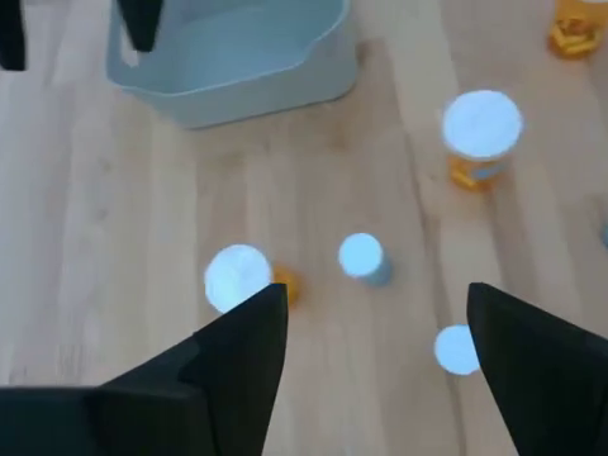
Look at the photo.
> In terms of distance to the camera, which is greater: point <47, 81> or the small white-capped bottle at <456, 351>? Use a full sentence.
Of point <47, 81> and the small white-capped bottle at <456, 351>, the one with the larger depth is point <47, 81>.
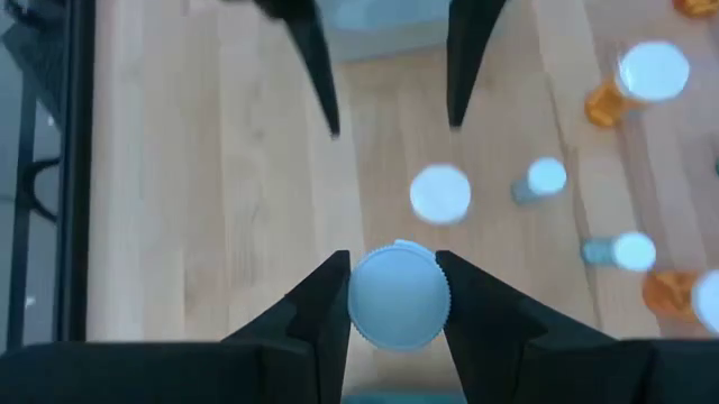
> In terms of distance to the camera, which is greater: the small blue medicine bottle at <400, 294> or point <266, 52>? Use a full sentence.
Of the small blue medicine bottle at <400, 294> and point <266, 52>, the one with the larger depth is point <266, 52>.
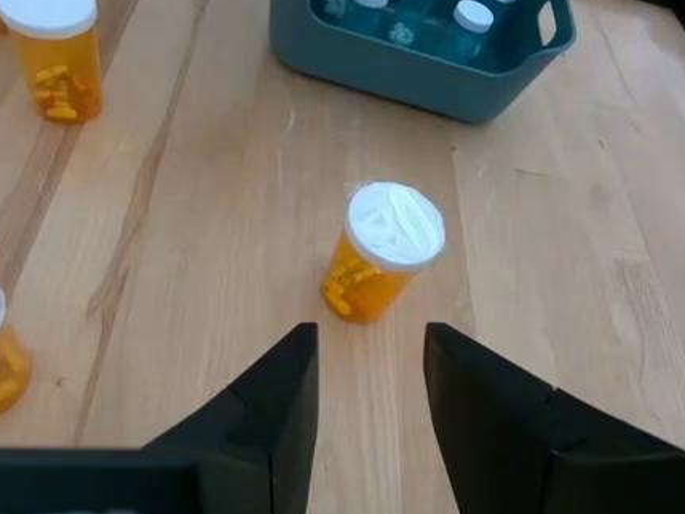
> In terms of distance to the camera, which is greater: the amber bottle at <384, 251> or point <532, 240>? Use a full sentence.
Of the amber bottle at <384, 251> and point <532, 240>, the one with the larger depth is point <532, 240>.
